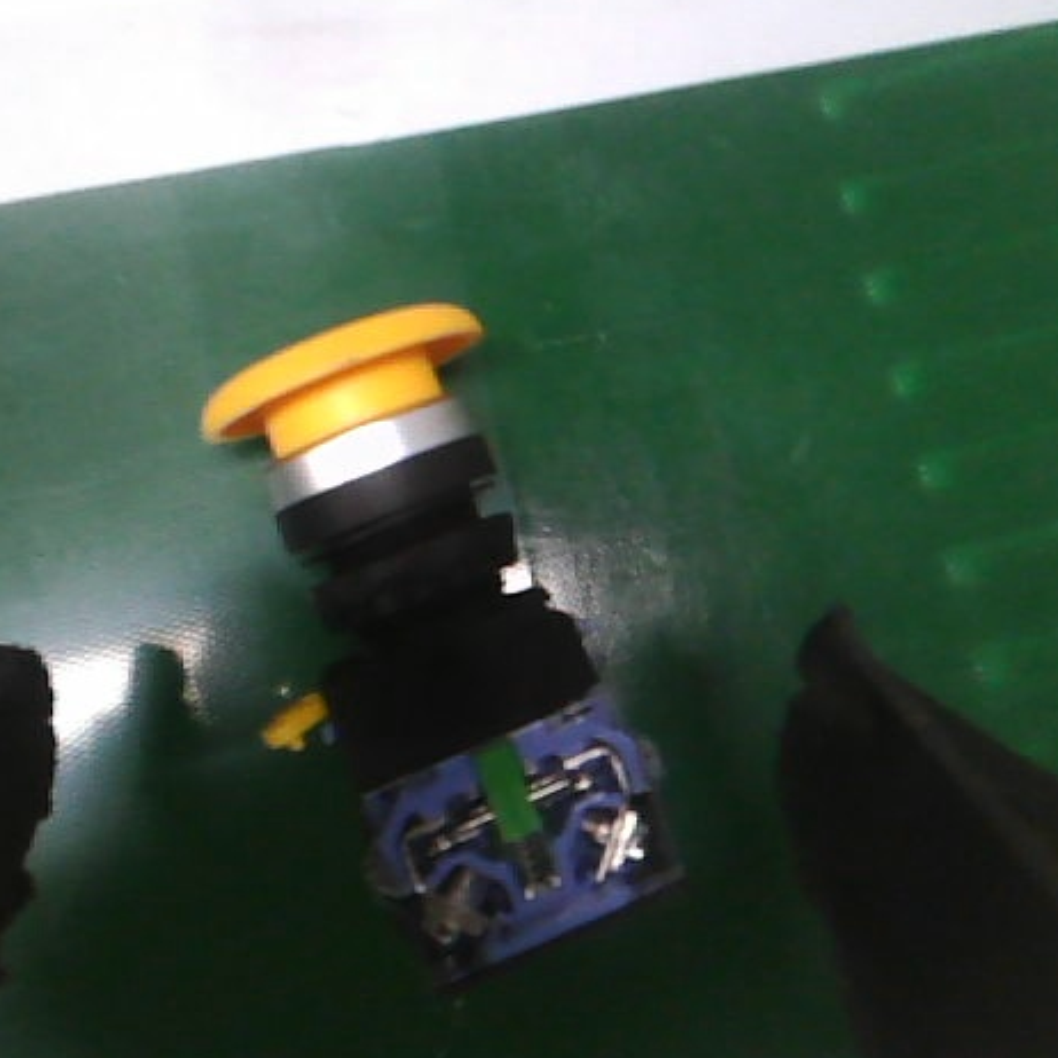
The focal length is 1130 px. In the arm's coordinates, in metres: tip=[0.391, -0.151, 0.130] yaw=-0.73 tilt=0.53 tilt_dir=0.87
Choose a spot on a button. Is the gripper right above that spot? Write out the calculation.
Button: pixel (429, 701)
Spot straight below the gripper: (426, 770)
Error right in the image ≈ 0.000 m
Error up in the image ≈ 0.008 m
Image right, in the arm's axes = (cos(yaw), sin(yaw)) = (cos(-0.73), sin(-0.73)) = (0.745, -0.667)
Image up, in the arm's axes = (-sin(yaw), cos(yaw)) = (0.667, 0.745)
Move = error right * image right + error up * image up = 0.000 * (0.745, -0.667) + 0.008 * (0.667, 0.745) = (0.005, 0.006) m
Target = tip + move = (0.391, -0.151) + (0.005, 0.006) = (0.396, -0.145) m
Length of the move = sqrt(0.005^2 + 0.006^2) = 0.008 m
Lined up (within 0.02 m)? 0.008 < 0.02, so yes
